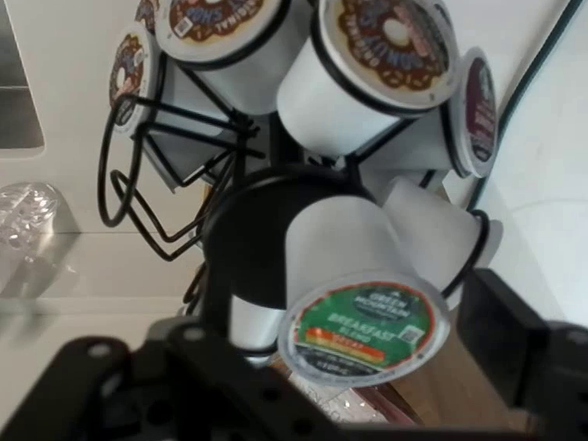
Question: Which is nearer to us in this shot, the spot at pixel x=263, y=370 or the container at pixel x=362, y=323?
Answer: The spot at pixel x=263, y=370

Question: Are the camera and the spot at pixel x=485, y=359 less than 3 inches apart?
Answer: No

Question: How far away from the viewer does the spot at pixel x=556, y=20 sit in inches?
Answer: About 20.2 inches

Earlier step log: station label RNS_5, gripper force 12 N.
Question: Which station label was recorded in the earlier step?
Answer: The station label recorded was RNS_5.

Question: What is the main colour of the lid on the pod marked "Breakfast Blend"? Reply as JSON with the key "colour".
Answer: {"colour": "green"}

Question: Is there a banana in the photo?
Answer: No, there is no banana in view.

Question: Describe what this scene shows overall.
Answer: A black wire rack holds several single-serve coffee pods with printed lids, seen from above on a light surface. Dark gripper parts show at the bottom and right of the view, near one of the pods. Some clear, shiny plastic is visible at the left.

Question: Estimate the true distance between the spot at pixel x=485, y=359 and the spot at pixel x=263, y=370. (Unit: inches)
Answer: About 3.0 inches

